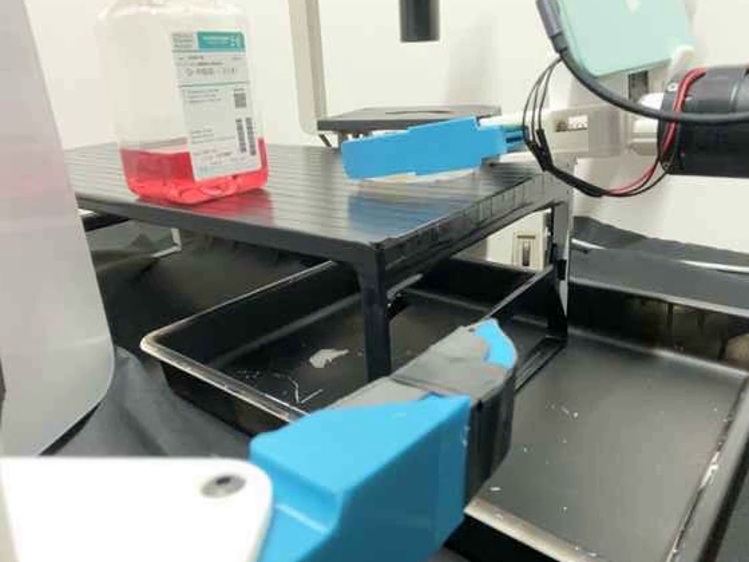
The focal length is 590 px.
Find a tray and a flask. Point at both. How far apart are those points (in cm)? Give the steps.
Tray: pixel (646, 418), depth ≈ 38.5 cm
Flask: pixel (185, 83), depth ≈ 35.6 cm
Gap across the image ≈ 35.0 cm
Depth gap = 38.5 − 35.6 = 2.9 cm
Total distance = √(gap across the image² + depth gap²) = √(35.0² + 2.9²) = 35.1 cm
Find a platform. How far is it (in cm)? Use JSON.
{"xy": [301, 198], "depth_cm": 37.0}
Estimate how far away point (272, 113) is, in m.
1.048
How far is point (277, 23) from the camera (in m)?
0.975
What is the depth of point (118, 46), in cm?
35.8
